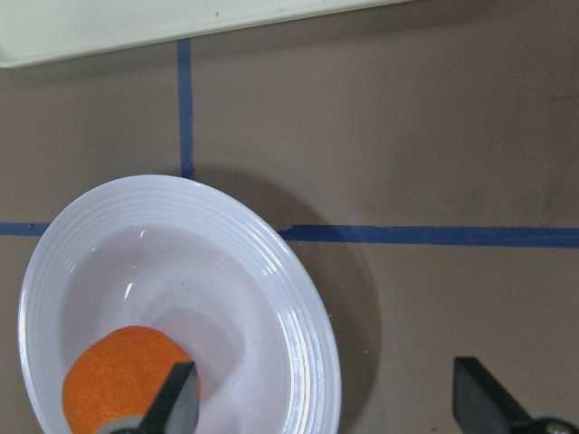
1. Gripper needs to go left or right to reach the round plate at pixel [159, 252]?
It's left for the round plate at pixel [159, 252].
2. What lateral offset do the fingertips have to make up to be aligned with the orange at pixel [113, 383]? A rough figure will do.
About 11 centimetres to the left.
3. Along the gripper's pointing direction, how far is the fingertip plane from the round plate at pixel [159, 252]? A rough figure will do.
Estimated 11 centimetres.
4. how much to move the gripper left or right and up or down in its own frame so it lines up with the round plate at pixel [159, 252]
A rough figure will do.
The gripper should go 10 centimetres to the left and 3 centimetres up.
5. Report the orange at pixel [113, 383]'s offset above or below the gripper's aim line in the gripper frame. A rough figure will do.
The up/down move of the end effector in its own frame that lines it up with the orange at pixel [113, 383] is 4 centimetres down.
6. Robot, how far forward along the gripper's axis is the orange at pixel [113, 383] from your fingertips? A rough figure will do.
About 7 centimetres, forward only.
